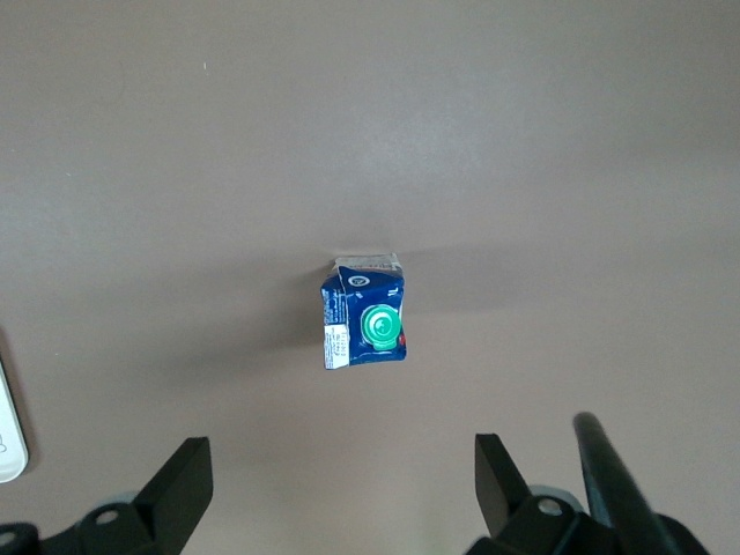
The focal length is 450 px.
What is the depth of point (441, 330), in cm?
57.1
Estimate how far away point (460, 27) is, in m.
0.501
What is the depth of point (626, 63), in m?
0.514
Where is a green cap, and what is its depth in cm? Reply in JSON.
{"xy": [382, 320], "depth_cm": 36.2}
